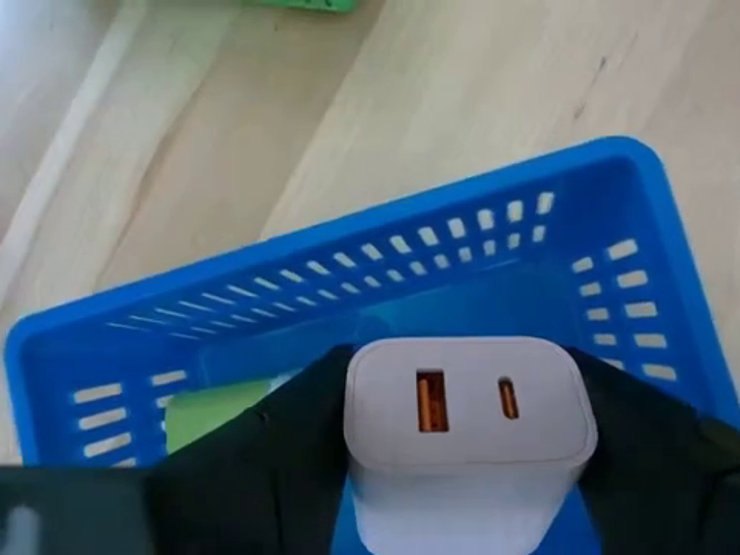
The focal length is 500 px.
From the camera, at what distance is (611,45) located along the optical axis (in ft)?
0.49

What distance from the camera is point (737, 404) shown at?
0.09m

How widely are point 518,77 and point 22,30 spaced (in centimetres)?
18.7

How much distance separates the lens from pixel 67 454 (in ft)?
0.38

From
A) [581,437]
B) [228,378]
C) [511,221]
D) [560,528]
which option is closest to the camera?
[581,437]

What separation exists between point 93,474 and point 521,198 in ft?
0.31

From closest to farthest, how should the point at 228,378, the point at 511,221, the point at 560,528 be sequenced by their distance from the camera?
the point at 511,221 → the point at 560,528 → the point at 228,378

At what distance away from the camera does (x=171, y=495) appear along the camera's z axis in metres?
0.04

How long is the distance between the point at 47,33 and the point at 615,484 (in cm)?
23.5

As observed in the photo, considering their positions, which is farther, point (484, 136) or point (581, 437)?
point (484, 136)

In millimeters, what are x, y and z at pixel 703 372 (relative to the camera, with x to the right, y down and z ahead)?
(64, 18, 91)

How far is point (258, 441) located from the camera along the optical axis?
6.5 centimetres

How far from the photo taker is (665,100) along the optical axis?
0.14 meters

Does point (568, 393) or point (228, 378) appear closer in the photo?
point (568, 393)

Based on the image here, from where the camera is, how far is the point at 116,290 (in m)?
0.12

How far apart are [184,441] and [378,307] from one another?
6.6 centimetres

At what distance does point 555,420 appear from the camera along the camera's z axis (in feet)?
0.26

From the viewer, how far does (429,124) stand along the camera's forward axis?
160 millimetres

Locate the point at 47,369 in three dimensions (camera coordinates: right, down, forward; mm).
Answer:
(-75, 21, 120)

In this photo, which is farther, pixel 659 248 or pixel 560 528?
pixel 560 528

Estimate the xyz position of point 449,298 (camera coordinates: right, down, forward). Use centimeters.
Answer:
(2.5, 0.6, 15.3)

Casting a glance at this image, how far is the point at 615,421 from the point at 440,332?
0.256ft

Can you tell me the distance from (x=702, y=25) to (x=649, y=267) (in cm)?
9.7
